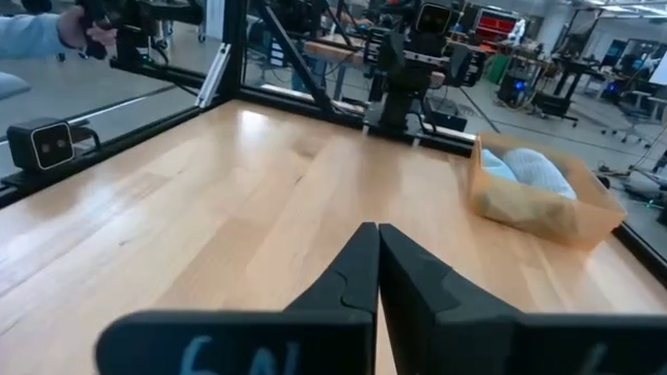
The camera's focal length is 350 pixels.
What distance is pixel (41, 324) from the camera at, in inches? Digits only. 9.3
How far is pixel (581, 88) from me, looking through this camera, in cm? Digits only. 398.2
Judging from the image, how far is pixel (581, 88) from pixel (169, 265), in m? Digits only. 4.887
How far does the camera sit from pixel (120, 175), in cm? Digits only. 42.2
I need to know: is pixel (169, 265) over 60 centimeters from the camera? no
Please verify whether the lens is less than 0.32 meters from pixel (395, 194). no
